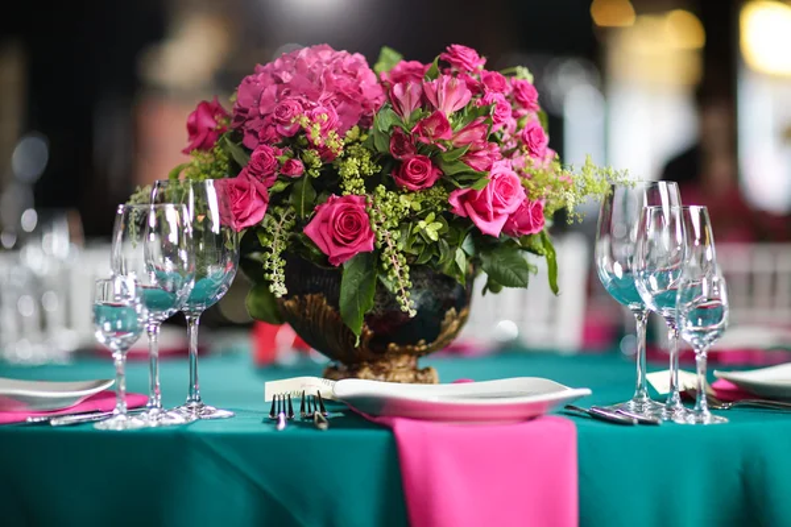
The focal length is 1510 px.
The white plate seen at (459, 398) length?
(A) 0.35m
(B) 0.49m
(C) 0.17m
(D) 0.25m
(D)
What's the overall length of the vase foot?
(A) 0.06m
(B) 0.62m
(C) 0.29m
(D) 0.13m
(D)
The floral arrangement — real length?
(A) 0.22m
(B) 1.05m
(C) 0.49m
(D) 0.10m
(C)
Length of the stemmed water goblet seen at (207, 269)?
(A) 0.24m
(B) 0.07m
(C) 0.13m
(A)
